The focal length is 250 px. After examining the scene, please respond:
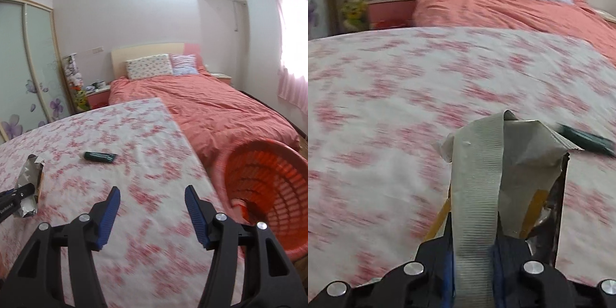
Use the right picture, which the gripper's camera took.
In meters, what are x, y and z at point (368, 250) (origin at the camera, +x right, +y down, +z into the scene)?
(-0.059, 0.060, 0.143)

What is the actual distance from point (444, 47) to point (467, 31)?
0.277ft

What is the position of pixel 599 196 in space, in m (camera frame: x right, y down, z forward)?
(0.110, 0.034, 0.180)

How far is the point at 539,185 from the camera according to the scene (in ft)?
0.379

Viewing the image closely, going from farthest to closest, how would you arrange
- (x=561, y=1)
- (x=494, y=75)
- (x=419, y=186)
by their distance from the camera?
(x=561, y=1) → (x=494, y=75) → (x=419, y=186)

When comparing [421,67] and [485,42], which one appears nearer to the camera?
[421,67]

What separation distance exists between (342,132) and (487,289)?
0.189m

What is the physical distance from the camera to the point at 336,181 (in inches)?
6.94

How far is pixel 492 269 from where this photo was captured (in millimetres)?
85

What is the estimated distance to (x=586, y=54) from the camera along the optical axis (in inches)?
15.10

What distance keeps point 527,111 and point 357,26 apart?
228.8 cm

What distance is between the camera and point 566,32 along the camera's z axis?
50.75 inches

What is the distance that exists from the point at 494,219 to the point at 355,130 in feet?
0.556

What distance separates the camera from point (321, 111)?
0.233m

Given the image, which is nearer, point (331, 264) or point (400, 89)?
point (331, 264)

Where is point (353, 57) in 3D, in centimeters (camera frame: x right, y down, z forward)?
(-15.5, -13.6, 31.8)

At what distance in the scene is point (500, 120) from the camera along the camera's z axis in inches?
4.58

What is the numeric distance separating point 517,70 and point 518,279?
11.16 inches

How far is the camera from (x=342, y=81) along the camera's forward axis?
0.892 feet

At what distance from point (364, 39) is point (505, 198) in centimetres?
37.5

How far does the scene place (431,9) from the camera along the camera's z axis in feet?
4.548

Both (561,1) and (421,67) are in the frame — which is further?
(561,1)

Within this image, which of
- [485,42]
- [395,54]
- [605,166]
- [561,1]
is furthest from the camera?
[561,1]
